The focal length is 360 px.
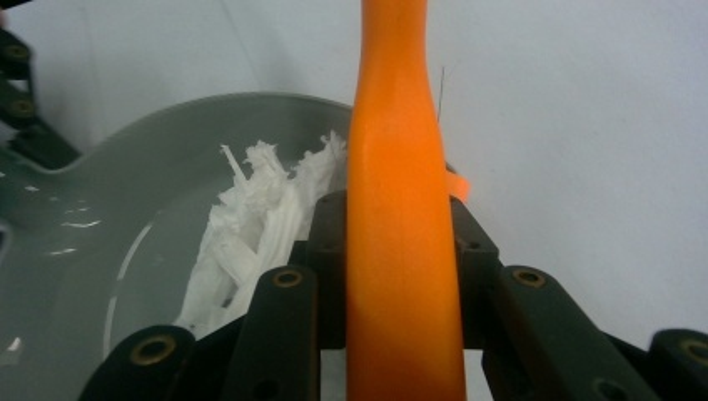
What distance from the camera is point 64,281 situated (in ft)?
0.531

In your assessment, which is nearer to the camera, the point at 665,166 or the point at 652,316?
the point at 652,316

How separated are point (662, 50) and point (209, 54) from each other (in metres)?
0.251

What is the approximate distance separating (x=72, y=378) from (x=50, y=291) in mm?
40

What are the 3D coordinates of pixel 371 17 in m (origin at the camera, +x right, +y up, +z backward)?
(0.005, 0.048, -0.096)

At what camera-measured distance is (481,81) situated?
19.1cm

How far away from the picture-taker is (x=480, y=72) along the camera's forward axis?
0.193 metres

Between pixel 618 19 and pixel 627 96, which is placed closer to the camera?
pixel 627 96

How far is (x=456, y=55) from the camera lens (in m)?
0.200

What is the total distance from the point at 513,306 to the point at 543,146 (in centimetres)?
13.2

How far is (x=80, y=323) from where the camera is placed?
157 mm

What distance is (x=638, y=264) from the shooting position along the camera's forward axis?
145 mm

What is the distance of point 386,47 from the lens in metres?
0.092

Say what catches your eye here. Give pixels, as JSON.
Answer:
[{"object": "scraps", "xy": [259, 226]}]

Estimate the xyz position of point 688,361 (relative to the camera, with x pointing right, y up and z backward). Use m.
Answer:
(0.049, -0.024, -0.053)

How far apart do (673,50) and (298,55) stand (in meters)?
0.200

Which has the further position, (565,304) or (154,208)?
(154,208)

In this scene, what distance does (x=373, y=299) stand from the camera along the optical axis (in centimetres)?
7.1
